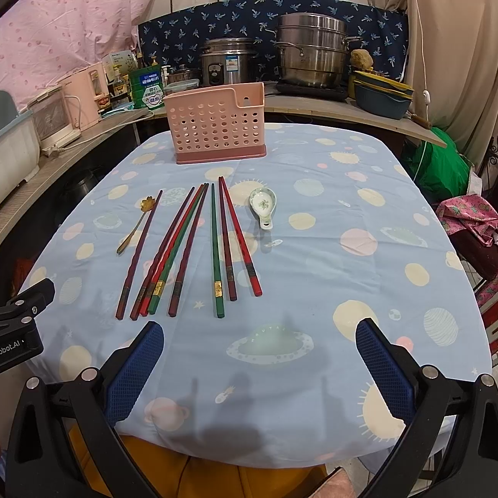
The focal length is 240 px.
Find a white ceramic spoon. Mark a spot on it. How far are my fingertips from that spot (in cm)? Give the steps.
Where the fingertips would meet: at (262, 322), depth ≈ 12.9 cm
White ceramic spoon: at (264, 207), depth ≈ 32.6 cm
Ahead = object depth - fingertip depth = 32.6 - 12.9 = 19.7 cm
Right of the fingertips ≈ 0.4 cm
Down from the fingertips ≈ -10.6 cm
Total distance = √(ahead² + right² + down²) = √(19.7² + 0.4² + (-10.6)²) = 22.4 cm
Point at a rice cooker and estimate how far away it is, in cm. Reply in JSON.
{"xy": [227, 61], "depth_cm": 72.1}
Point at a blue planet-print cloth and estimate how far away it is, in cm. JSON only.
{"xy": [336, 268], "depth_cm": 25.4}
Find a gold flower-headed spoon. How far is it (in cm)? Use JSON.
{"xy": [136, 226], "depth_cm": 31.8}
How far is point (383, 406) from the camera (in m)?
0.154
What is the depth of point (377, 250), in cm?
26.9
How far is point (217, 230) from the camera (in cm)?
30.0
